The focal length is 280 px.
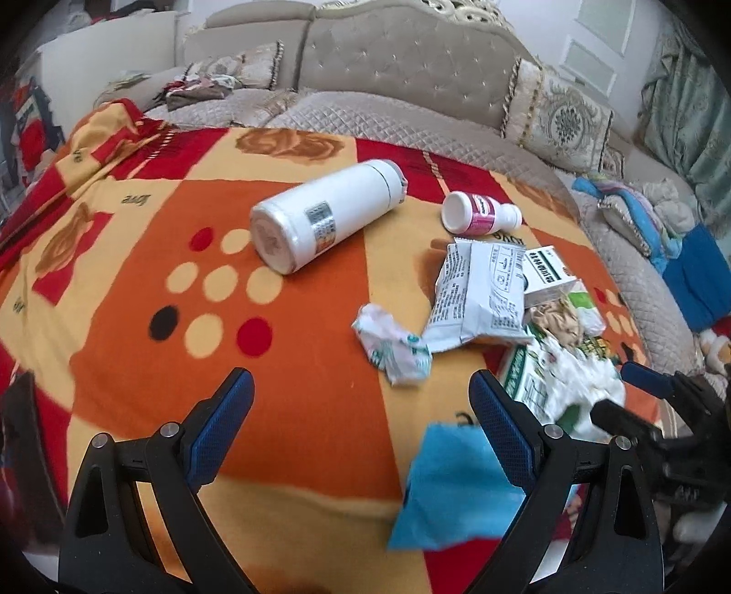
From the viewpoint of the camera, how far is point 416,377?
17.2 centimetres

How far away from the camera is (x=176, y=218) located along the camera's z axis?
261mm

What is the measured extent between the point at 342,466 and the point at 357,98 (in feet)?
4.368

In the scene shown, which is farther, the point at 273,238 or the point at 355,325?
the point at 273,238

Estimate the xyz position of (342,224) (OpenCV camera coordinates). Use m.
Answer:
(-0.016, -0.062, 0.232)

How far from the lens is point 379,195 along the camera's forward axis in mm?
260

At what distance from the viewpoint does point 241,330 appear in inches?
7.76

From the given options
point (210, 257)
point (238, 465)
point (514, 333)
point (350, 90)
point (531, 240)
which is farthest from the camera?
point (350, 90)

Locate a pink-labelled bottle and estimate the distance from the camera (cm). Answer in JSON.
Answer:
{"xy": [475, 215], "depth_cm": 28.0}

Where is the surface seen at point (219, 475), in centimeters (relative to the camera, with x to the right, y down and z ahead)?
(-8.7, 10.8, 13.1)

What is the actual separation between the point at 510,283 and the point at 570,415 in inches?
4.73

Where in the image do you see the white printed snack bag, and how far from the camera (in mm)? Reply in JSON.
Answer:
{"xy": [480, 293], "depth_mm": 195}

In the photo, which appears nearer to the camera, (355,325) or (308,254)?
(355,325)

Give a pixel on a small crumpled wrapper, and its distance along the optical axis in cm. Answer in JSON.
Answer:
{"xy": [393, 347], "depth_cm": 17.6}

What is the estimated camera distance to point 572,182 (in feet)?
3.583

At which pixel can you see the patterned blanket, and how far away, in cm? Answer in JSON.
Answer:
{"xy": [137, 347], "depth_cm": 16.7}

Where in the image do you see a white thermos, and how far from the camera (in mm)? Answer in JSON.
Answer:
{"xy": [320, 220], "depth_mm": 212}

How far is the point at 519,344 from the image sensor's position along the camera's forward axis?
18.4 centimetres

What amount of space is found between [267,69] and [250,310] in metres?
1.537

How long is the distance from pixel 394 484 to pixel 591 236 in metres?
1.305

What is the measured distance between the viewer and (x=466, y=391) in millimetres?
195

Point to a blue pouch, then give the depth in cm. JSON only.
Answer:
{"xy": [452, 494], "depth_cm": 11.2}

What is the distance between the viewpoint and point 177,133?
1.323ft
